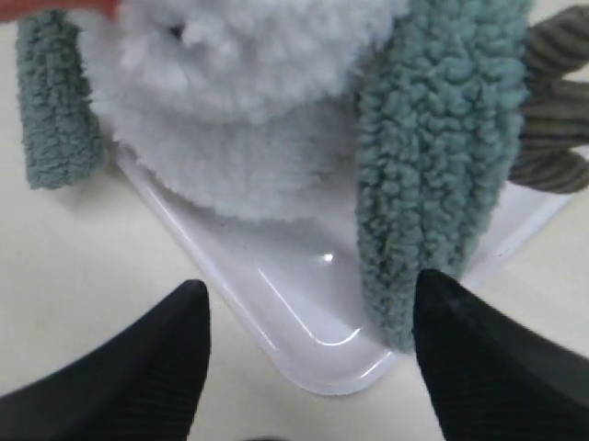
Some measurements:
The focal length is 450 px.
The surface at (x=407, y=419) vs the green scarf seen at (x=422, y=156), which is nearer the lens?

the green scarf seen at (x=422, y=156)

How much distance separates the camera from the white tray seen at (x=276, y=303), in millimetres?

213 millimetres

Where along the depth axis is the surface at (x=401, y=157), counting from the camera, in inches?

4.4 inches

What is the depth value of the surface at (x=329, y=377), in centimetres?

20.4 centimetres

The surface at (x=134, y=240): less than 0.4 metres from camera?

yes

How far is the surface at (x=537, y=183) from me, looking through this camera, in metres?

0.128 metres

